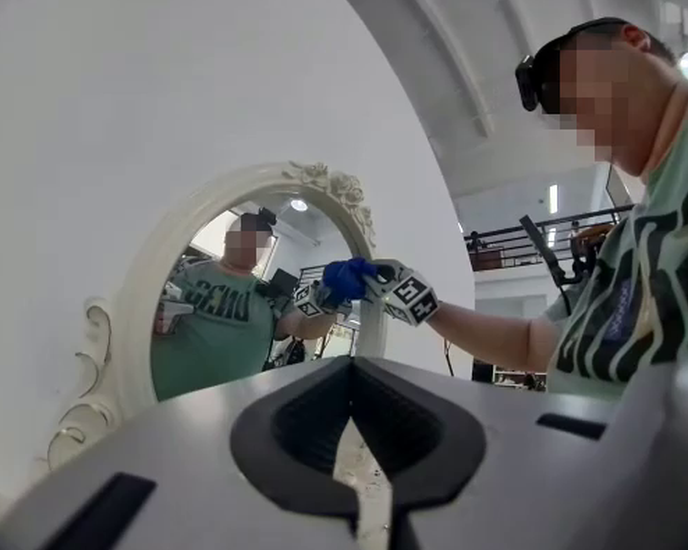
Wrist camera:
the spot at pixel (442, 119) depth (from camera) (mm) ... 3612
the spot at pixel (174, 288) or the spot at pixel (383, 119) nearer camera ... spot at pixel (174, 288)
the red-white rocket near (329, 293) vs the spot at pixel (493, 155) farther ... Red-white rocket not found
